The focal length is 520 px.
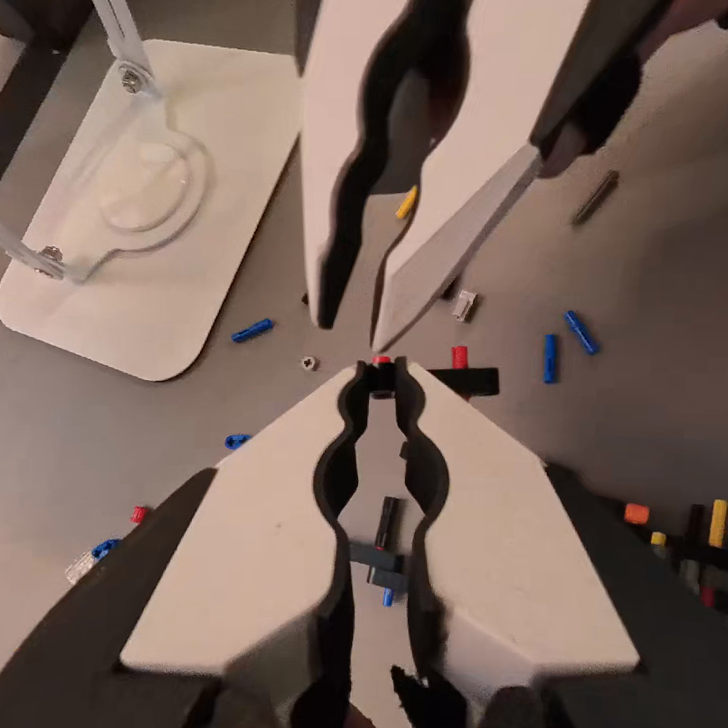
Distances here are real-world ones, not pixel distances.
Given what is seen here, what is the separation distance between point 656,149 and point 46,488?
1.267 ft

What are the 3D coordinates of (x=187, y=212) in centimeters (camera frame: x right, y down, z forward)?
(-10.7, -8.9, 33.6)

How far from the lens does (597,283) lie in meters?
0.259

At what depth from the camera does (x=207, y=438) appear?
0.291 meters

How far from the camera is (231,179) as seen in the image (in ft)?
1.121

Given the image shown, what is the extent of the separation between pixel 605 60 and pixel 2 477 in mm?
366

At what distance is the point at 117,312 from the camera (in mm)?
333

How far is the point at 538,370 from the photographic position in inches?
9.94

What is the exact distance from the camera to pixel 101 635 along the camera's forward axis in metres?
0.064

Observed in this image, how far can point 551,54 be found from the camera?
0.119 meters

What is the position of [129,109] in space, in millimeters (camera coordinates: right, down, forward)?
(-157, -168, 382)

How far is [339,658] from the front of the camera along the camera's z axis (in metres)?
0.226

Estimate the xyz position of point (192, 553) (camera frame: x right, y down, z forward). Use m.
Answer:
(-0.025, 0.029, 0.076)

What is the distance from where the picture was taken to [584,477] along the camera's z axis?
0.230 meters

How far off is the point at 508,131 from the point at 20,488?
33.2cm
